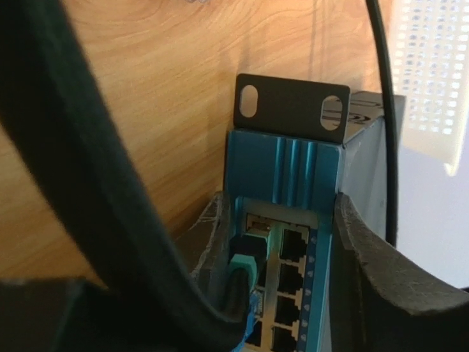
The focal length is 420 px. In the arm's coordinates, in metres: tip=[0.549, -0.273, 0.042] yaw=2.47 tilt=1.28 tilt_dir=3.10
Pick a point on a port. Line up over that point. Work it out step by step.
Port: pixel (293, 248)
Where the gripper would land: (283, 204)
Gap right in the picture ≈ -0.003 m
Gap up in the picture ≈ -0.016 m
Picture right, in the arm's axes = (cos(yaw), sin(yaw)) = (cos(2.47), sin(2.47)) = (-0.783, 0.622)
Picture up, in the arm's axes = (-sin(yaw), cos(yaw)) = (-0.622, -0.783)
Move = gap right × picture right + gap up × picture up = -0.003 × (-0.783, 0.622) + (-0.016) × (-0.622, -0.783) = (0.012, 0.011) m
Target = tip + move = (0.549, -0.273) + (0.012, 0.011) = (0.561, -0.262) m
Length of the move = √(0.012² + 0.011²) = 0.016 m
Already lined up (within 0.02 m)? 0.016 < 0.02, so yes
